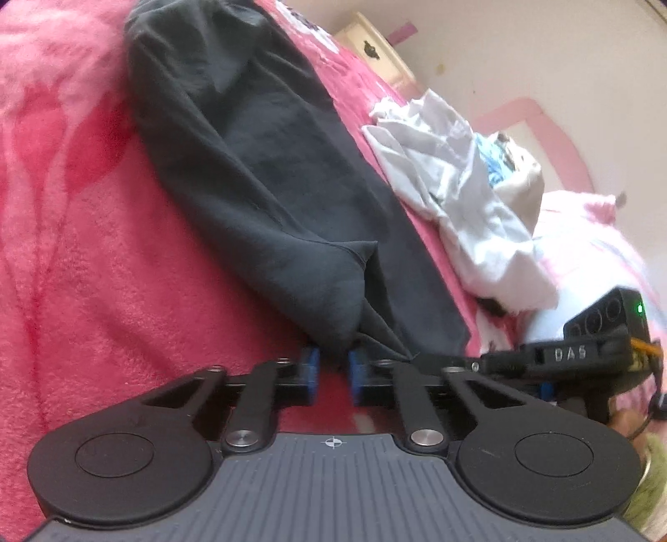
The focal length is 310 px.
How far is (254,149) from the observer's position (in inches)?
7.09

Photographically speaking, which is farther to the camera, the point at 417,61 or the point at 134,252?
the point at 417,61

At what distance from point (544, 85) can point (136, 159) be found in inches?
67.34

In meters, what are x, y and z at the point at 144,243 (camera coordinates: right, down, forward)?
(-0.086, -0.014, 0.122)

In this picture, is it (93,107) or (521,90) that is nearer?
(93,107)

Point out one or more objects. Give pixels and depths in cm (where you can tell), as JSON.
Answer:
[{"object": "pink blanket", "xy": [84, 249], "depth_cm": 9.7}, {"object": "dark garment", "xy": [267, 175]}]

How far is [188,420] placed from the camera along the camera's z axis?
0.062 metres

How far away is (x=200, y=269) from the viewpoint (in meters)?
0.142

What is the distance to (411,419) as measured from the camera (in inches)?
2.66

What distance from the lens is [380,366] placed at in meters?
0.104

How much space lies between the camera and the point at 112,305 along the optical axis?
10.1 cm

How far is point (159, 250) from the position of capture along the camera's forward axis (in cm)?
12.7

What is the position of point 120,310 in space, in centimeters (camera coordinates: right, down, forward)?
(-8.6, 1.4, 10.3)

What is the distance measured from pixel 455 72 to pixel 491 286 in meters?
1.419

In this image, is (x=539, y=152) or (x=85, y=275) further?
(x=539, y=152)

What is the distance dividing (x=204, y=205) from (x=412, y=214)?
1.090ft

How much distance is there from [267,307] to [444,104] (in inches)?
19.44

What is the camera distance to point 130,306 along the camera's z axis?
107 millimetres
